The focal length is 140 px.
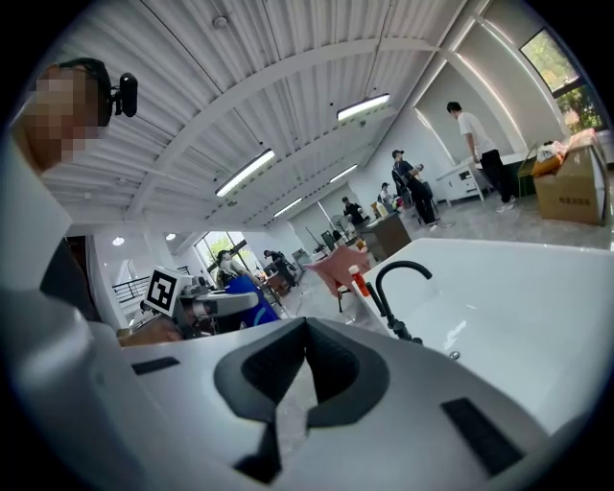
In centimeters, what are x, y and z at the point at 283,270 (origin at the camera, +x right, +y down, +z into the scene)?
(-86.7, 83.9, 463.9)

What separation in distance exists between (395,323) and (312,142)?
11.520ft

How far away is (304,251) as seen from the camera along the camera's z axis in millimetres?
5121

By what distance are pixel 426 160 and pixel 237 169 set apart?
4697mm

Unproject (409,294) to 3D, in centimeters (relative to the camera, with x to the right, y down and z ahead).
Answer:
(82.3, 41.2, 102.9)

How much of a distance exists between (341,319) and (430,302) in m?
1.13

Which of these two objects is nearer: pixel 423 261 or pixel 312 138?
pixel 423 261

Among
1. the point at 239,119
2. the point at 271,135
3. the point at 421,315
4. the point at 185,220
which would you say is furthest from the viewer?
the point at 185,220

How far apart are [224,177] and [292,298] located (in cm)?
325.2

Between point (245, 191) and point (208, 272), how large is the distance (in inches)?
163.17

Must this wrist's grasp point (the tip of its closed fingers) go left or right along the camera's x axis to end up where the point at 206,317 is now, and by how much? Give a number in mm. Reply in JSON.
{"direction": "left", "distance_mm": 162}

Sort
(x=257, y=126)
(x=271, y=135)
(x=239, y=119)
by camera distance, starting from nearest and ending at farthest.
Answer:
1. (x=239, y=119)
2. (x=257, y=126)
3. (x=271, y=135)

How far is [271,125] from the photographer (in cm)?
182.4

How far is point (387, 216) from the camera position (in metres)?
2.09

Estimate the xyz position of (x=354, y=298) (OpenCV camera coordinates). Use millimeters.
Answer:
(674, 810, 2063)

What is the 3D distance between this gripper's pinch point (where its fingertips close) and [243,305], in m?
0.15

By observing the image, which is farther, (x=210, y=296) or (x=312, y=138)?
(x=312, y=138)

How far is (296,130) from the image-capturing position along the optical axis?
7.408 feet

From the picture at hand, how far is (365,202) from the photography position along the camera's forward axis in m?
5.06

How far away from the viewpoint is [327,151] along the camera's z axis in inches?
137.93

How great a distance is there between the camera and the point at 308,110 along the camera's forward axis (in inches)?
74.51

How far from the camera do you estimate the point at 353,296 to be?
7.021ft

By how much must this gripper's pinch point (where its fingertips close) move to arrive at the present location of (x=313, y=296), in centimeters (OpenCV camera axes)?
(7.9, 109.2, 299.6)

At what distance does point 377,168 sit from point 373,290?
5997 millimetres

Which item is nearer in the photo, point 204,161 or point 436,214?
point 204,161

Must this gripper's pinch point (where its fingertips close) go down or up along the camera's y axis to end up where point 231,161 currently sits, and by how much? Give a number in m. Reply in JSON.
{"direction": "up", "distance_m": 1.485}

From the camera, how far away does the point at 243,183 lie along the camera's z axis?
2874mm
